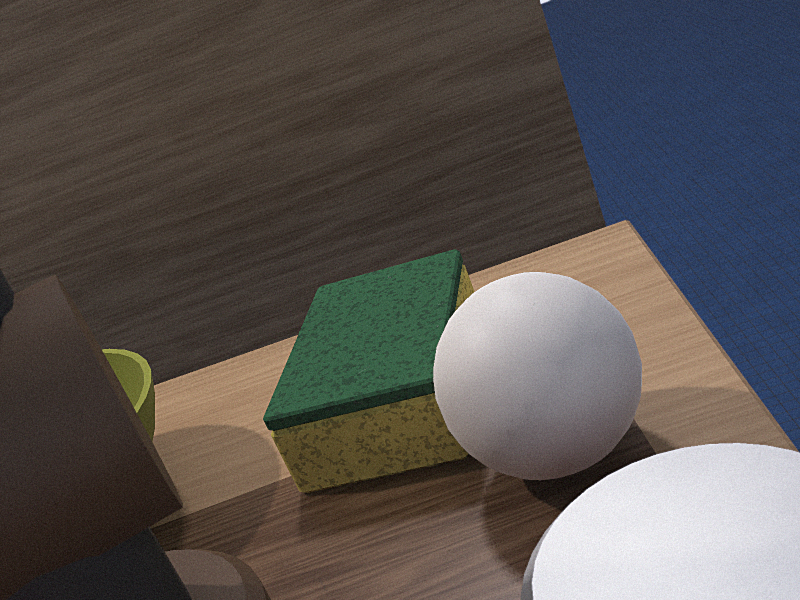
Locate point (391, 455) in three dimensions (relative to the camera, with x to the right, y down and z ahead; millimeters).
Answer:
(-3, 54, 341)

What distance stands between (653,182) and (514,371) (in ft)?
7.01

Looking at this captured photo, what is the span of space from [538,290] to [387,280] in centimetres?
12.5

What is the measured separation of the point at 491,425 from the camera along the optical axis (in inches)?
11.19

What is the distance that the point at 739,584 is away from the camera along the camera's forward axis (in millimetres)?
205

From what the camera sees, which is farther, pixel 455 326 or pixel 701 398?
pixel 701 398

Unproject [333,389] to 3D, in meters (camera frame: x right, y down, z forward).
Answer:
(-0.023, 0.031, 0.342)

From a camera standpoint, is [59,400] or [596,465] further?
[596,465]

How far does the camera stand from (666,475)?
0.24 meters

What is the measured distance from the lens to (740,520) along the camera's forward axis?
0.22m

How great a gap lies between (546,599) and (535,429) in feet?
0.22

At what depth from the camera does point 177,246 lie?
2.095 feet

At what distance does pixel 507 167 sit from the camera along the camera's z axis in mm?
626

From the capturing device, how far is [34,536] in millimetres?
210

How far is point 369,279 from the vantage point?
414mm

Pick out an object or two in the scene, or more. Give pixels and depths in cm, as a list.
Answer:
- sponge [369,376]: 34.1 cm

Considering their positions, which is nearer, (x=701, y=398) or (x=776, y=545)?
(x=776, y=545)

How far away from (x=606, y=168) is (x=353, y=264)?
1.95 meters
